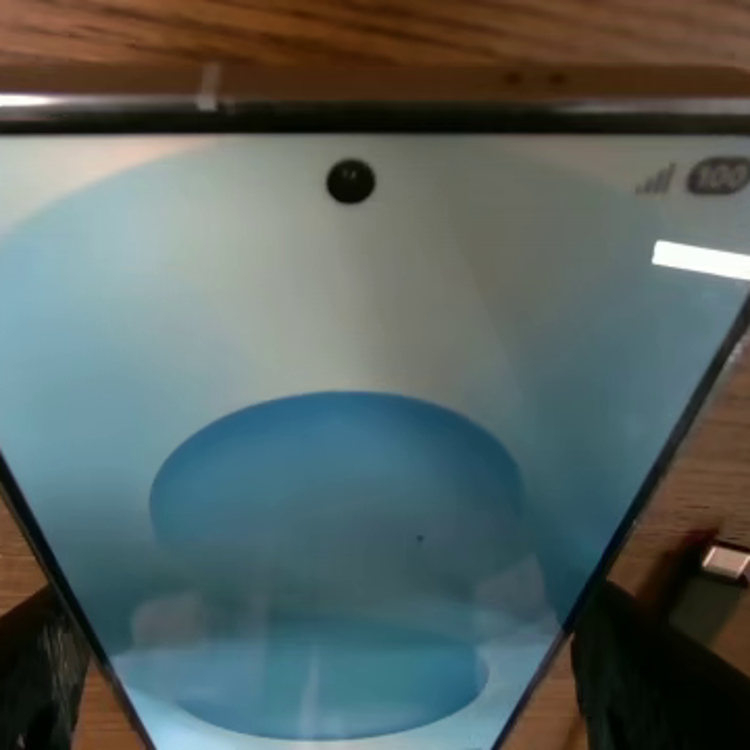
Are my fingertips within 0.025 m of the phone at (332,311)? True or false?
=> false
